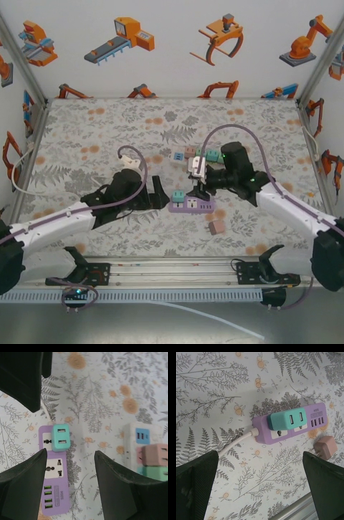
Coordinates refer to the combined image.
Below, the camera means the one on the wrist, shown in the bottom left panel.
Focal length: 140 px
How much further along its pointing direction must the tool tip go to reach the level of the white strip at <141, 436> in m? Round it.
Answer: 0.11
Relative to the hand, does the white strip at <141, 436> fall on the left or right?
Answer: right
